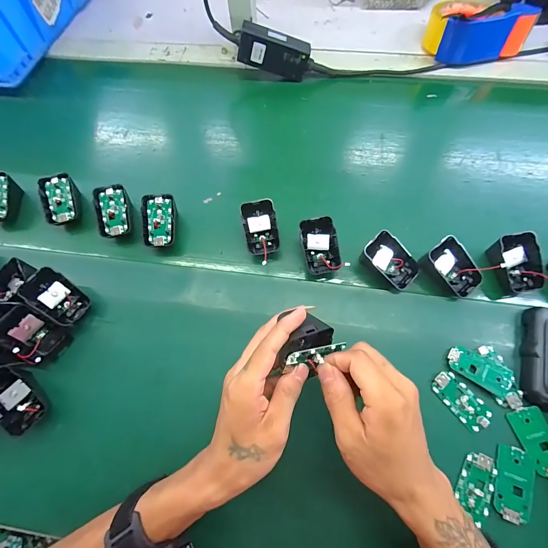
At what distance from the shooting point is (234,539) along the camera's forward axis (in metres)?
0.311

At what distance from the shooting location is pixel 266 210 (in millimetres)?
396

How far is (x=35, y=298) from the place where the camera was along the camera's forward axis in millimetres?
352

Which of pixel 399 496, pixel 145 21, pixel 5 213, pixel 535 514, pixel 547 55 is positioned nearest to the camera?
pixel 399 496

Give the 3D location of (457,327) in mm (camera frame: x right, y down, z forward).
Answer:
(211, 61, 348)

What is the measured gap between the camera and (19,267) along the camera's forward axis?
0.362 m

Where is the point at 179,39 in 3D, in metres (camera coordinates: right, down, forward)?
(-0.188, -0.467, 0.604)

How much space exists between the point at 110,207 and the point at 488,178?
0.537 metres

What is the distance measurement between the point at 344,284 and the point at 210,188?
0.242m

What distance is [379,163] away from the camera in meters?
0.460

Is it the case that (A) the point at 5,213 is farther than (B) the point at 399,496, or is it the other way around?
(A) the point at 5,213

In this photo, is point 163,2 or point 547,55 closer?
point 547,55

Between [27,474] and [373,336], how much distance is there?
39.4 centimetres

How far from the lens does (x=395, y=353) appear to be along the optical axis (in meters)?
0.342

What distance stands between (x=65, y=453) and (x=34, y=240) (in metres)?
0.290

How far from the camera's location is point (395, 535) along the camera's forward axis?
0.917ft

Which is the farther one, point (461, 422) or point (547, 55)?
point (547, 55)

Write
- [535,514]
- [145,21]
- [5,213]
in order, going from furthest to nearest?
[145,21] > [5,213] > [535,514]

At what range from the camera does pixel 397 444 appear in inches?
8.58

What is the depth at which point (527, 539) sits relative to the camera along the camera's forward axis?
11.12 inches

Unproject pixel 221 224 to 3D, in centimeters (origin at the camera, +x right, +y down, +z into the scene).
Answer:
(-7.4, -7.0, 42.9)

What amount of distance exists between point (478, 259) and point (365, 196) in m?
0.169

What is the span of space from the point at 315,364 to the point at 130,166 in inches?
16.60
